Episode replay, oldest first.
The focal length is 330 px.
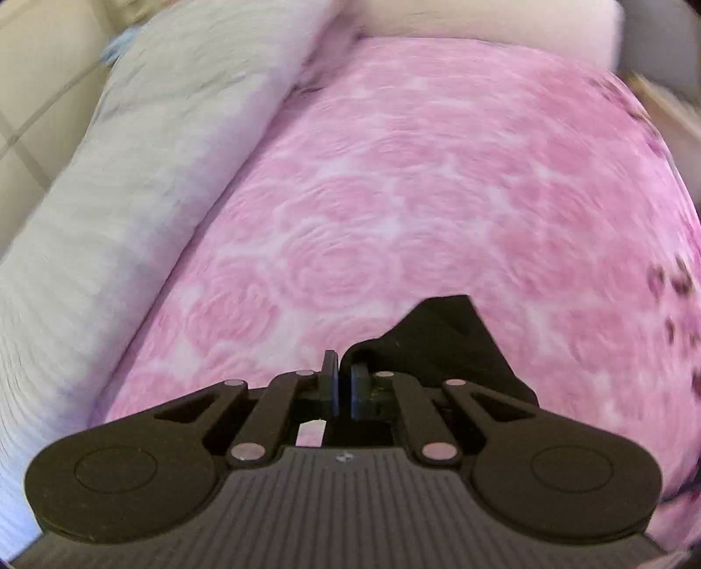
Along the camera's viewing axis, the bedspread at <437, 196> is 0.433 m out.
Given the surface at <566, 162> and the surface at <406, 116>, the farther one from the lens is the surface at <406, 116>.
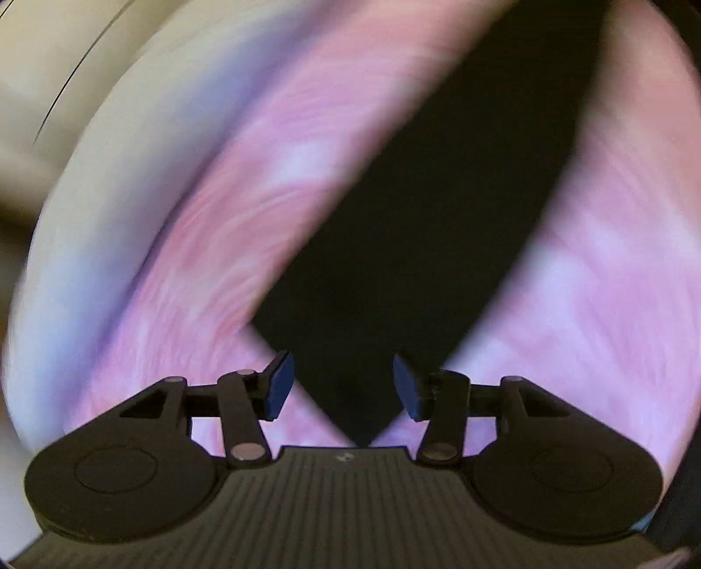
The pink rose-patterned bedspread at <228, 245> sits 0.314 m from the camera.
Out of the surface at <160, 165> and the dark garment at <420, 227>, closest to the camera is the dark garment at <420, 227>.
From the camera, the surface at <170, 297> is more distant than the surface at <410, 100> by 0.093 m.
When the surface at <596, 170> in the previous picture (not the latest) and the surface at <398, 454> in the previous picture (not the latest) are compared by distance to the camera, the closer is the surface at <398, 454> in the previous picture (not the latest).
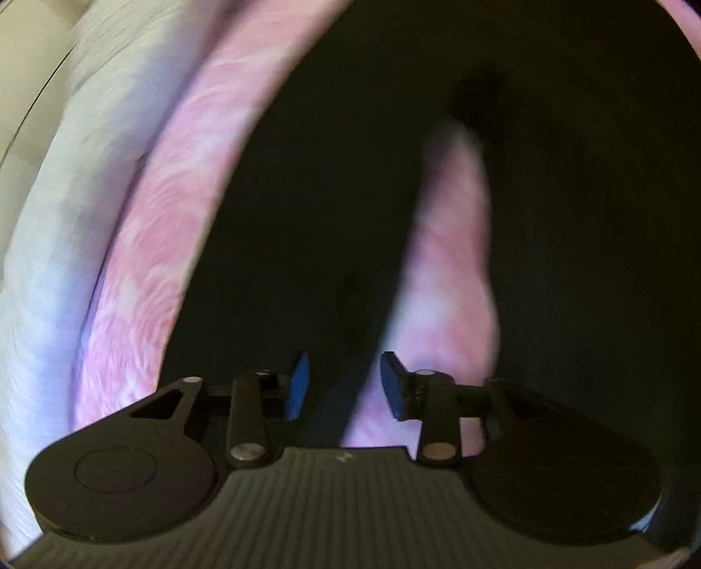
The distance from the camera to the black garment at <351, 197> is 0.217 m.
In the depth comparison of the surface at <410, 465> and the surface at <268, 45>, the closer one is the surface at <410, 465>.
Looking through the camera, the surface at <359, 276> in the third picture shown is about 0.204 m away.
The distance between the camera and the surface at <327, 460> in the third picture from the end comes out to 0.061 m.
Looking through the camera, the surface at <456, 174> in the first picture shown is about 0.450 m away.
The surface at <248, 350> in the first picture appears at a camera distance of 0.366 m.
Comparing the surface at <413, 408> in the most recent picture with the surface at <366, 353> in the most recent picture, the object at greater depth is the surface at <366, 353> in the most recent picture.
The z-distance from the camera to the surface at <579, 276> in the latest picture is 0.156 m.
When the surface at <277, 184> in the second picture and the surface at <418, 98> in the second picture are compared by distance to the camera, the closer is the surface at <418, 98> in the second picture.
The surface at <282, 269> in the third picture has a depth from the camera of 0.229 m.
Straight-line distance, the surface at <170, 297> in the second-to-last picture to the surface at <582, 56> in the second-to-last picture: 0.500 m.
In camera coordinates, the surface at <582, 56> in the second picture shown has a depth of 0.177 m.
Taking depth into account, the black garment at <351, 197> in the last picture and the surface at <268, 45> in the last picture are 0.307 m apart.
